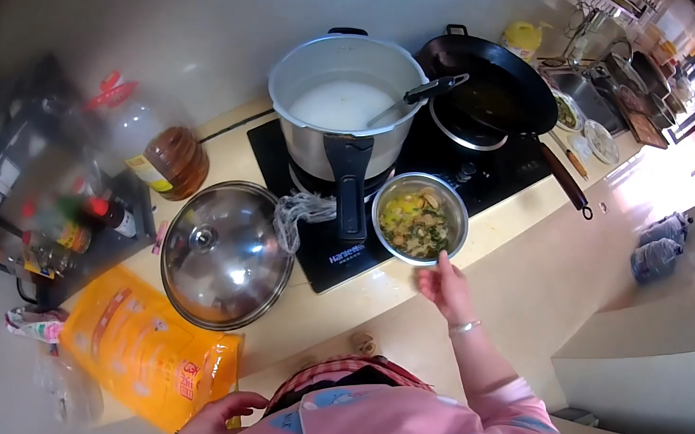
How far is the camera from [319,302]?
55.6 centimetres

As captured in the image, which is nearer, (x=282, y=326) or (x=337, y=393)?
(x=337, y=393)

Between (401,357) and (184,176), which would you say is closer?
(184,176)

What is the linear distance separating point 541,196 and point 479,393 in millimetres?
589

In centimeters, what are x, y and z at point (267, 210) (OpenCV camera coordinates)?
(-16.6, -1.6, 59.5)

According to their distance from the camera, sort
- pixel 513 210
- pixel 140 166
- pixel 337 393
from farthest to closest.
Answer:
pixel 513 210
pixel 140 166
pixel 337 393

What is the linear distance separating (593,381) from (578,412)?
0.216 meters

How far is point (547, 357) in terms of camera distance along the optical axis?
3.834 ft

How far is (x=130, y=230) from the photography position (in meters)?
0.529

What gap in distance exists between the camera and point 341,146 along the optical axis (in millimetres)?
396

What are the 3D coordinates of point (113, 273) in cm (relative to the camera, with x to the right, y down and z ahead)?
(-57.2, 11.8, 53.5)

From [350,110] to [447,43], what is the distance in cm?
34.8

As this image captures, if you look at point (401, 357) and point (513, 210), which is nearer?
point (513, 210)

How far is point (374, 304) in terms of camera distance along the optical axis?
562mm

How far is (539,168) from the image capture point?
695mm

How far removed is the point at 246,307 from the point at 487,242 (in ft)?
1.794

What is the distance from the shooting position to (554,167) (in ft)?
1.574

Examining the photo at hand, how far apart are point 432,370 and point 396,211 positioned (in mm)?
1067

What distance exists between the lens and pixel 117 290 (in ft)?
1.649

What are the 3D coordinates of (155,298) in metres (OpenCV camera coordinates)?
(-0.433, 0.168, 0.535)

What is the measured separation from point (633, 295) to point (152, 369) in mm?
2807

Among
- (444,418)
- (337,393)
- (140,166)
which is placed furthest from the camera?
(140,166)

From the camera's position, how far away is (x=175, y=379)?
408 mm
